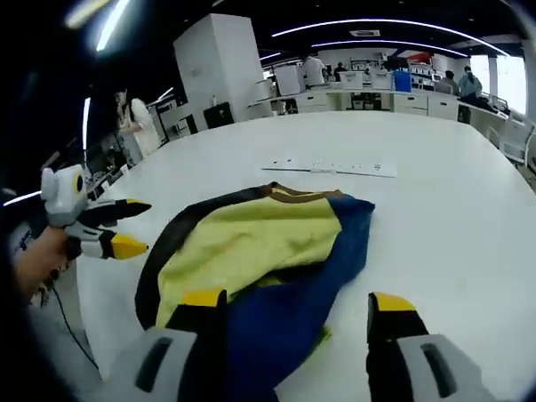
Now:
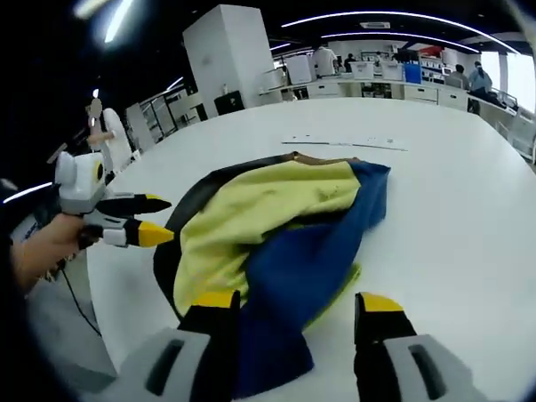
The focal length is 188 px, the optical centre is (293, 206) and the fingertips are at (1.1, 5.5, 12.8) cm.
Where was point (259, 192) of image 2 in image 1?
[235, 234]
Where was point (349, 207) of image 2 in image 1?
[326, 259]
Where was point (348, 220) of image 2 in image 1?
[324, 275]
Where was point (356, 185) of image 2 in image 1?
[335, 230]
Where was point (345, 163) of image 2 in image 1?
[324, 200]
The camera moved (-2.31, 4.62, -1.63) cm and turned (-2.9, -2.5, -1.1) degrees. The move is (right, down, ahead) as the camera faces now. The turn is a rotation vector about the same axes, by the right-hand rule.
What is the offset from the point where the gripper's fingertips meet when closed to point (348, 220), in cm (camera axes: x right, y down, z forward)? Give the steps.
Match in image 1: (324, 275)
Lens distortion: too large to triangulate
Depth ≈ 17.6 cm
Right of the camera ≈ 5.4 cm
Down from the camera ≈ 1.3 cm
Offset = (right, down, depth) − fingertips = (5.4, 1.3, 17.6) − (1.1, 5.5, 12.8) = (4.3, -4.2, 4.8) cm
Would the fingertips close on that exact spot? no
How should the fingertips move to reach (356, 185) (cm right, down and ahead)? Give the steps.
Match in image 1: (335, 230)
Lens distortion: small
With the camera's turn undone = (335, 230) rotated by (2.9, 2.5, 1.1) degrees = (343, 221)
Shift in y = 221 − 185 = 36 px
Pixels from centre = 221 − 206 = 15 px
Depth = (focal length × move down − pixels from centre × move ahead) ÷ shift = (188 × 4.62 − 15 × (-1.63)) ÷ 36 = (868.56 − (-24.45)) ÷ 36 = 893.01 ÷ 36 = 24.8 cm
Right of the camera ≈ 8.6 cm
Down from the camera ≈ -2.9 cm
Offset = (right, down, depth) − fingertips = (8.6, -2.9, 24.8) − (1.1, 5.5, 12.8) = (7.5, -8.4, 12.0) cm
Would the fingertips close on that exact spot? no
